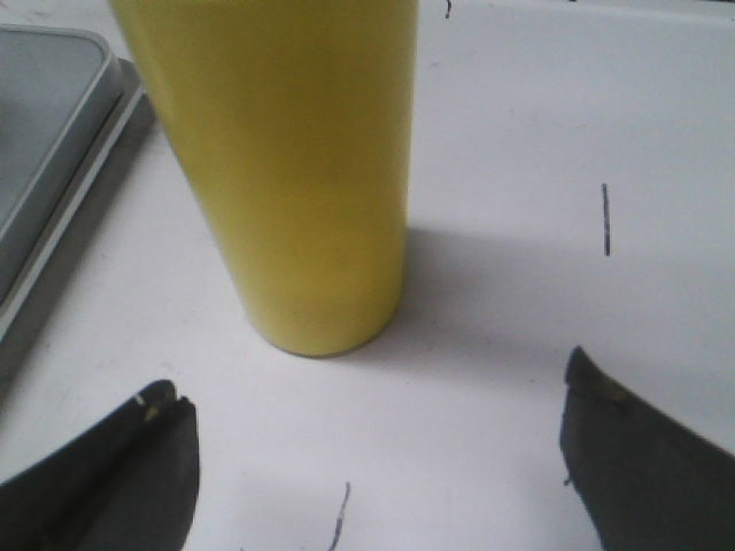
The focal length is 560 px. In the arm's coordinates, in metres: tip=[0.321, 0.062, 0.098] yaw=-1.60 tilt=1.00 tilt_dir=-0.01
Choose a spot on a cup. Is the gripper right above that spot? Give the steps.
Cup: pixel (281, 98)
Where the gripper would land: (386, 508)
Error right in the image ≈ -0.016 m
Error up in the image ≈ 0.047 m
Image right, in the arm's axes = (cos(yaw), sin(yaw)) = (cos(-1.60), sin(-1.60)) = (-0.029, -1.000)
Image up, in the arm's axes = (-sin(yaw), cos(yaw)) = (1.000, -0.029)
Move = error right × image right + error up × image up = -0.016 × (-0.029, -1.000) + 0.047 × (1.000, -0.029) = (0.047, 0.015) m
Target = tip + move = (0.321, 0.062) + (0.047, 0.015) = (0.368, 0.077) m
Distance to move = √(0.047² + 0.015²) = 0.049 m
Lined up (within 0.02 m)? 0.049 ≥ 0.02, so no
